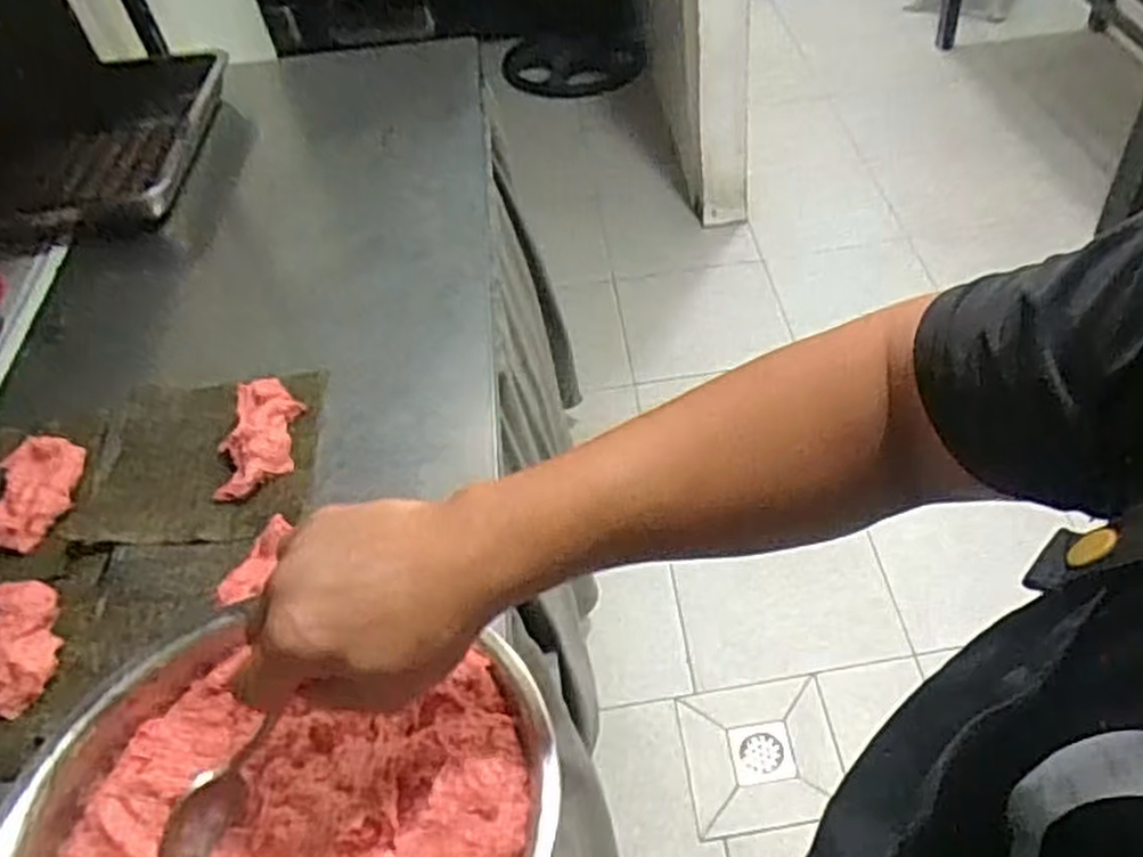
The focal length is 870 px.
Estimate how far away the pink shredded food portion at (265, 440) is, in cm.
77.3
